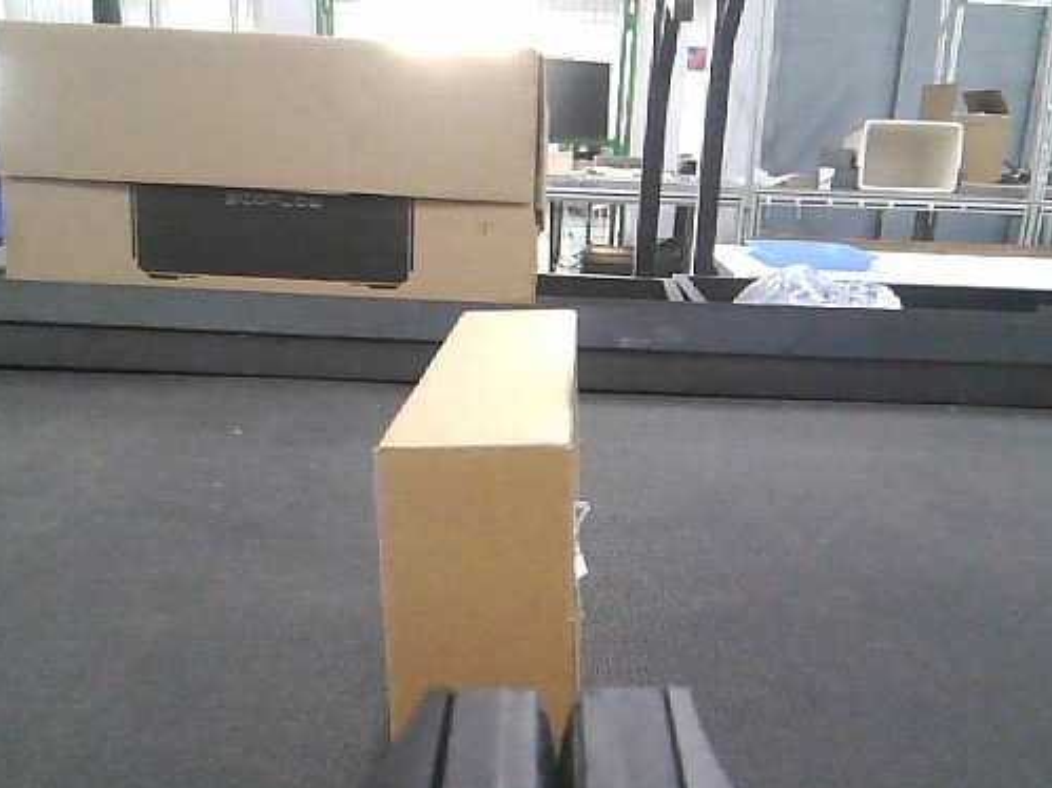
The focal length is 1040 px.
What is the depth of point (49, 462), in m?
0.718
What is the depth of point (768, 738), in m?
0.419
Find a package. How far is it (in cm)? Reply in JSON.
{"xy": [481, 519], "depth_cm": 28.8}
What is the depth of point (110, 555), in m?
0.571
